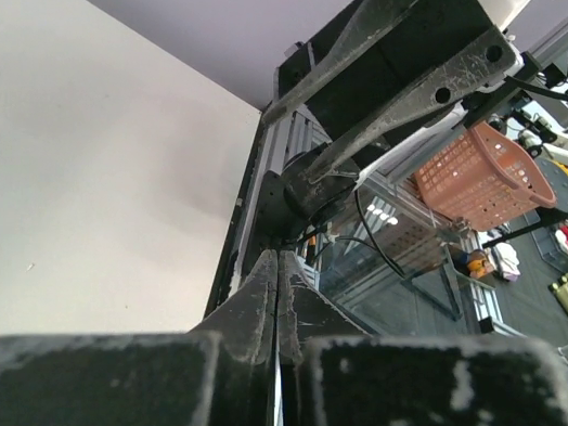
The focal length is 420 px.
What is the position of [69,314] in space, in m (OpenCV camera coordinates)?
(-0.200, 0.095, 0.393)

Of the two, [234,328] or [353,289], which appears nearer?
[234,328]

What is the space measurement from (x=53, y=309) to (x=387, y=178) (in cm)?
69.6

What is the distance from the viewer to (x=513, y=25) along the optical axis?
2.215ft

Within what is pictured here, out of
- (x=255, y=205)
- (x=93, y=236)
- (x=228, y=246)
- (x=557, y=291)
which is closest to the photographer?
(x=93, y=236)

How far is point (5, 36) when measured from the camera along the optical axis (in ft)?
1.735

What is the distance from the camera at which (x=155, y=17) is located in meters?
0.724

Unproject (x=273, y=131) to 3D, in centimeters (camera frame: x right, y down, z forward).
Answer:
(-1.8, -14.5, 75.0)

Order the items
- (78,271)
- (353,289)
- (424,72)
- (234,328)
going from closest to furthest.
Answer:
(234,328) < (424,72) < (78,271) < (353,289)

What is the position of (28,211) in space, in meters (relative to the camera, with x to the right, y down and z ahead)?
(-0.258, -0.001, 0.423)

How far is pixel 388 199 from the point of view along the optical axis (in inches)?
35.11

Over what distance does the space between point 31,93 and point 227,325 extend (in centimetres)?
53.8

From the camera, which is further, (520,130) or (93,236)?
(520,130)

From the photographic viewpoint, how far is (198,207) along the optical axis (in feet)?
1.833

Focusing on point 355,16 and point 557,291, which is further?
point 557,291

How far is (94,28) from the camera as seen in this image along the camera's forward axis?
2.073 ft

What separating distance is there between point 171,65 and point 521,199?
741 millimetres

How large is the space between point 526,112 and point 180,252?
1207mm

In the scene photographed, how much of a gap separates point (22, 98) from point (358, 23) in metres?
0.457

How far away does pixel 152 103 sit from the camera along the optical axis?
2.020 ft

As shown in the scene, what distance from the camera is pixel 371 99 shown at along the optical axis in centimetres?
23.4

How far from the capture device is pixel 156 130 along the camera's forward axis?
59.2 cm

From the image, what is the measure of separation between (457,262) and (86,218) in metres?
0.719
